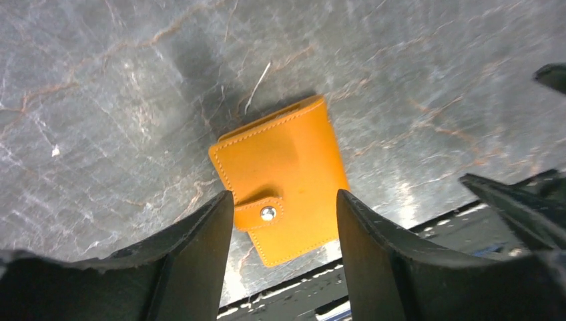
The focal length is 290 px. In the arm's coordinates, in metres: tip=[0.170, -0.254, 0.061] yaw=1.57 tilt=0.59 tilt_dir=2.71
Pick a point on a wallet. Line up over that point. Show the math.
Wallet: at (275, 160)
Spot straight below the gripper: (269, 173)
Error right in the image: about 0.004 m
Error up in the image: about 0.008 m
Image right, in the arm's axes = (cos(yaw), sin(yaw)) = (cos(1.57), sin(1.57)) = (0.001, 1.000)
Image up, in the arm's axes = (-sin(yaw), cos(yaw)) = (-1.000, 0.001)
Move = error right * image right + error up * image up = 0.004 * (0.001, 1.000) + 0.008 * (-1.000, 0.001) = (-0.008, 0.004) m
Target = tip + move = (0.170, -0.254) + (-0.008, 0.004) = (0.162, -0.250) m
Distance to move = sqrt((-0.008)^2 + 0.004^2) = 0.009 m
Lined up before the move (within 0.02 m)? 0.009 < 0.02, so yes
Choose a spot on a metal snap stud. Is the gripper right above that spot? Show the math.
Metal snap stud: at (267, 210)
Spot straight below the gripper: (269, 173)
Error right in the image: about -0.003 m
Error up in the image: about -0.023 m
Image right, in the arm's axes = (cos(yaw), sin(yaw)) = (cos(1.57), sin(1.57)) = (0.001, 1.000)
Image up, in the arm's axes = (-sin(yaw), cos(yaw)) = (-1.000, 0.001)
Move = error right * image right + error up * image up = -0.003 * (0.001, 1.000) + (-0.023) * (-1.000, 0.001) = (0.023, -0.003) m
Target = tip + move = (0.170, -0.254) + (0.023, -0.003) = (0.193, -0.257) m
Distance to move = sqrt(0.023^2 + (-0.003)^2) = 0.023 m
Lined up (within 0.02 m)? 0.023 >= 0.02, so no
